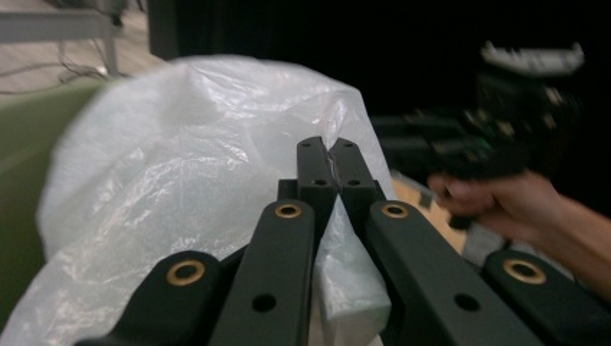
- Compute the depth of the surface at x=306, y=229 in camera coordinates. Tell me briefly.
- From the viewpoint of this photo, the surface at x=306, y=229 is 7.0 centimetres away.
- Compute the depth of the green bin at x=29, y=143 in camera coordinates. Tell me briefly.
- From the viewpoint of this photo, the green bin at x=29, y=143 is 17.9 centimetres away.
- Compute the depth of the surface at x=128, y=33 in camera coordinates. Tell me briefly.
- From the viewpoint of this photo, the surface at x=128, y=33 is 255.9 centimetres away.
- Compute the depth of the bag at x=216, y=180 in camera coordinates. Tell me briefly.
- From the viewpoint of this photo, the bag at x=216, y=180 is 14.4 centimetres away.
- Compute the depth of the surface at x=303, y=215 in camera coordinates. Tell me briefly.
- From the viewpoint of this photo, the surface at x=303, y=215 is 7.5 centimetres away.
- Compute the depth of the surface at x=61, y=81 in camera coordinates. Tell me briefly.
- From the viewpoint of this photo, the surface at x=61, y=81 is 174.4 centimetres away.
